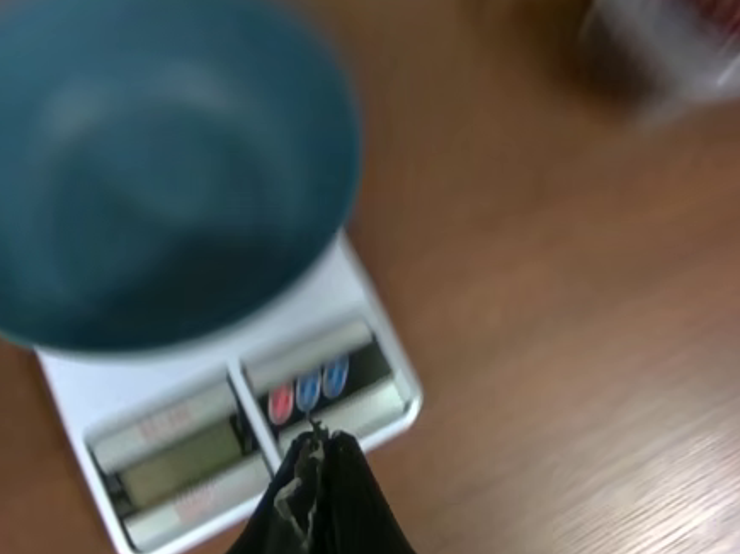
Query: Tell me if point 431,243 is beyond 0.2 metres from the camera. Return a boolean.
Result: True
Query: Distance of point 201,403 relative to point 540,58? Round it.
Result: 0.31 metres.
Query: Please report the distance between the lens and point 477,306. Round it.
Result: 0.32 metres.
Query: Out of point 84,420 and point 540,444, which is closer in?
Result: Point 84,420.
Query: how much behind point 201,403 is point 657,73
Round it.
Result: 0.06 metres.
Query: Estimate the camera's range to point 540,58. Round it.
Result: 0.38 metres.
